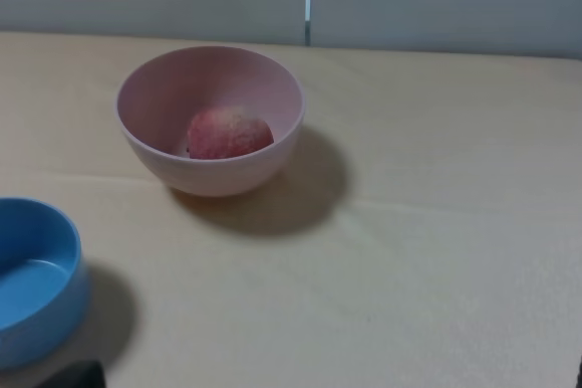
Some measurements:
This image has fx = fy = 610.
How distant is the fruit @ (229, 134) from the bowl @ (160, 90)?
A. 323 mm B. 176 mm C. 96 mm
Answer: C. 96 mm
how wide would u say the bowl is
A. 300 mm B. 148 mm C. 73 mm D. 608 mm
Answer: B. 148 mm
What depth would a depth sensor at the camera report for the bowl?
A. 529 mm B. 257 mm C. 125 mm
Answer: A. 529 mm
